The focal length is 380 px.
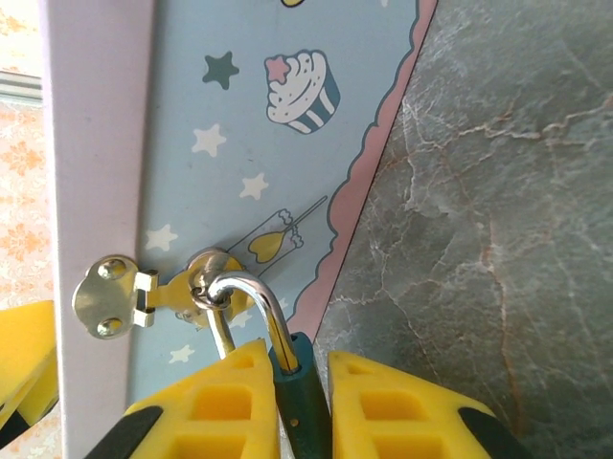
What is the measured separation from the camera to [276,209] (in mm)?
100

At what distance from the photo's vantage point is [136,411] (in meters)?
0.063

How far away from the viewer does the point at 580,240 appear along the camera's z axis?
2.38 inches

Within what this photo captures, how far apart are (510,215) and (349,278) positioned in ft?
0.175

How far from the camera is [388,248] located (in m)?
0.099

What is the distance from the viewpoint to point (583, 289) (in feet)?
0.198

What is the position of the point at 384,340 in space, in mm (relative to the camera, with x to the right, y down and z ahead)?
(20, 31, 100)

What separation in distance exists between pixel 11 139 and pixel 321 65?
2.413 ft

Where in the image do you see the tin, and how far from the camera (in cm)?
[192, 143], 8.2 cm

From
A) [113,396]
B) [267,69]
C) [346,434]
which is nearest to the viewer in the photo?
[346,434]

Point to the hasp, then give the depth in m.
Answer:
[116,299], 0.091 m

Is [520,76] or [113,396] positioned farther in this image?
[113,396]

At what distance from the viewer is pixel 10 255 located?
587 mm

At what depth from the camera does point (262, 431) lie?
2.28 inches

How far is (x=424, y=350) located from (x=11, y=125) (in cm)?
77.2

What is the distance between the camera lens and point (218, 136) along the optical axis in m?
0.084

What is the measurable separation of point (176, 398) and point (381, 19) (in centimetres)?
8.9

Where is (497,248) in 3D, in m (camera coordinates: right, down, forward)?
(0.037, 0.004, 0.073)

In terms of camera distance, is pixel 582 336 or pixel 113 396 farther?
pixel 113 396
